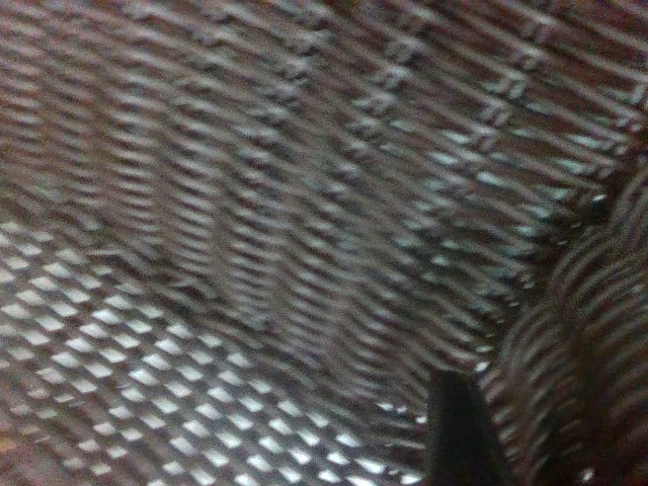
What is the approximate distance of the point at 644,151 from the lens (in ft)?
0.45

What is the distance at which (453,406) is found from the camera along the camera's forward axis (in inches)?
4.30
